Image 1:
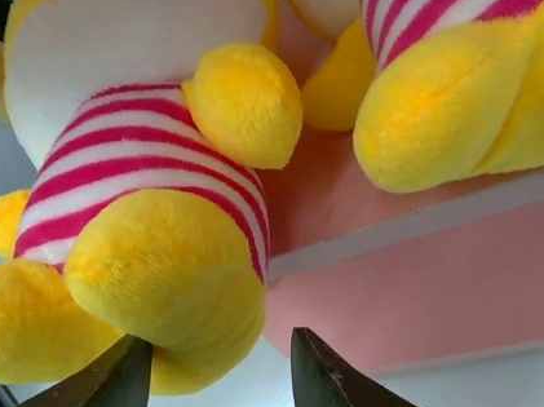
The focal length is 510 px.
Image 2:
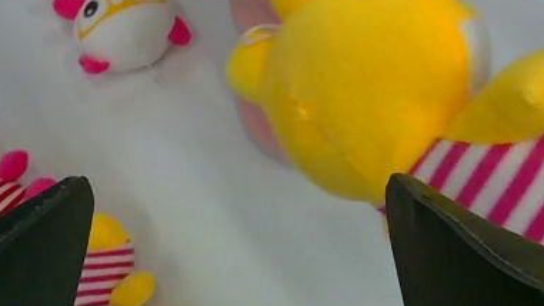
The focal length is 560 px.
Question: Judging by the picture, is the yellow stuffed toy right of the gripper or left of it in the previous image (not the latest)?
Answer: Left.

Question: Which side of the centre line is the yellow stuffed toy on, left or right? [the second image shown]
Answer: Right.

